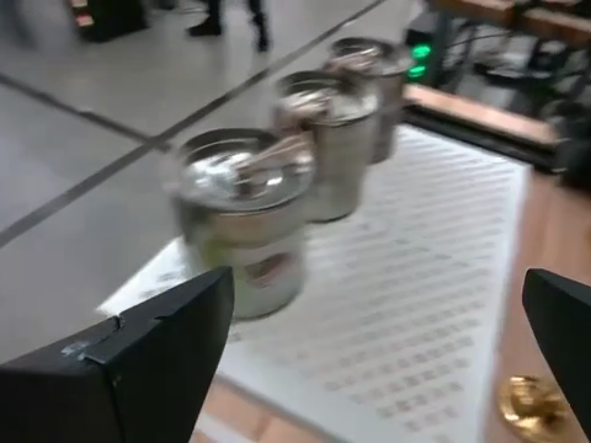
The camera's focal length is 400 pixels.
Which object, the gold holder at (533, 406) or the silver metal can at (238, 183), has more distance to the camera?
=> the gold holder
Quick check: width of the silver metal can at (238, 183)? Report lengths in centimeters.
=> roughly 6.8 centimeters
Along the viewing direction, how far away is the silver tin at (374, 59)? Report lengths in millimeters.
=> roughly 336 millimeters
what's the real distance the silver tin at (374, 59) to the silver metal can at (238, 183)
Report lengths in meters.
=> roughly 0.190 meters
